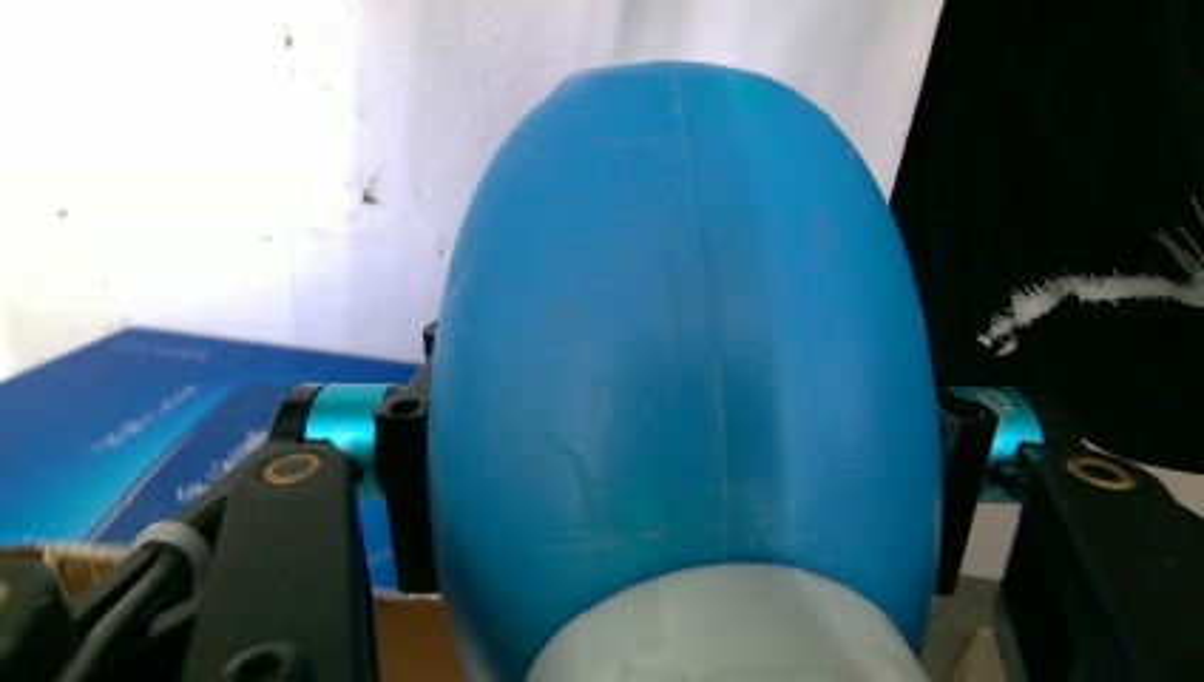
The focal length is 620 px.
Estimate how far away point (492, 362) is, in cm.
6.9
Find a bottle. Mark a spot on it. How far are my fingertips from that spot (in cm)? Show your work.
Where the fingertips would meet: at (654, 381), depth ≈ 11.4 cm
Bottle: at (682, 370), depth ≈ 6.4 cm
Ahead = object depth − fingertip depth = 6.4 − 11.4 = -5.0 cm
Right of the fingertips ≈ -0.1 cm
Down from the fingertips ≈ -0.4 cm
Total distance = √(ahead² + right² + down²) = √((-5.0)² + (-0.1)² + (-0.4)²) = 5.0 cm
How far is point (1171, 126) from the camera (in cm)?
30.2
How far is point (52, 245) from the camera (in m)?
0.313
